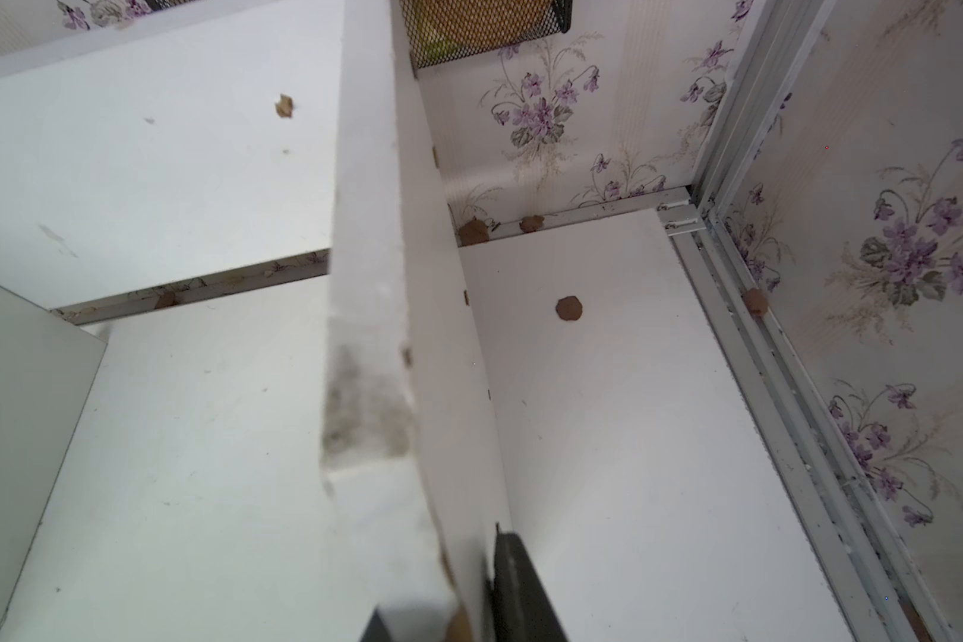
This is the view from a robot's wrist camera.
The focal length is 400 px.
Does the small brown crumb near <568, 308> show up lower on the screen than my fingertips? no
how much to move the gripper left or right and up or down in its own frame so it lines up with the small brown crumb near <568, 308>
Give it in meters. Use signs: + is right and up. (0.127, -0.097)
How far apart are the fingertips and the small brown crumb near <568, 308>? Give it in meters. 0.389
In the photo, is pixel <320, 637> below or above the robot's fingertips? below
